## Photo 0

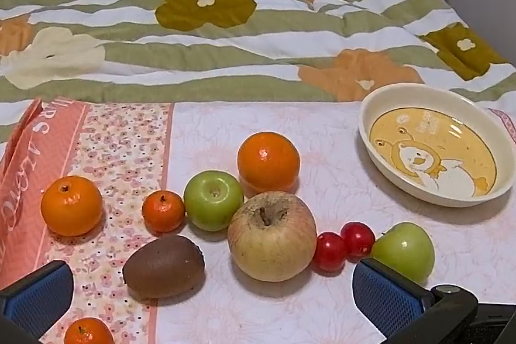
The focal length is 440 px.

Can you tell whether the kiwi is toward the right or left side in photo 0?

Left

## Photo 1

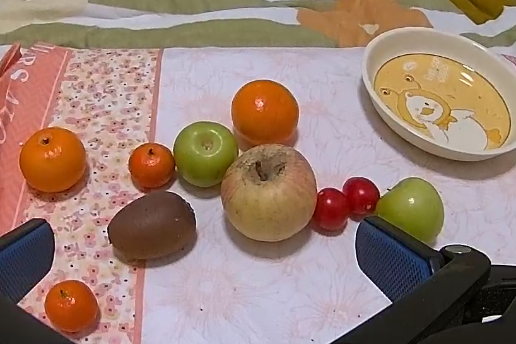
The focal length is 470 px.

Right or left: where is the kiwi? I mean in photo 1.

Left

